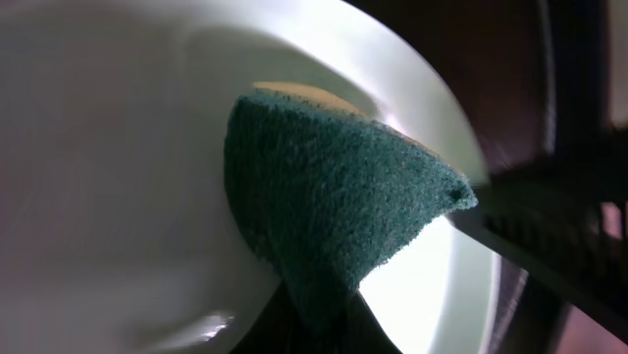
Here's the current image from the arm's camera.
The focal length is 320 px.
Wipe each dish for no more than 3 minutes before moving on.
Question: Of the point at (447, 71) and the point at (166, 43), which sits deeper in the scene?
Answer: The point at (447, 71).

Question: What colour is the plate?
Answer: White

Question: Estimate the distance between the camera and the point at (312, 272). No need to be exact.
Answer: 74 millimetres.

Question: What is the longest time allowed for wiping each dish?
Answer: Each dish may be wiped for at most 3 minutes.

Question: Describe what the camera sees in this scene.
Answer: A dark green, rough-textured sponge with a tan underside is held against a white plate. Dark gripper parts reach in from the bottom and the right. The area behind the plate is dark and blurry, with some pink at the right edge.

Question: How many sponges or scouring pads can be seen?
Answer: One

Question: For the log: distance between the green sponge seen at (334, 206) and the point at (447, 71)? No need to be exact.
Answer: 100 millimetres.

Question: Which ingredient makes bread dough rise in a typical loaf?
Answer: Yeast

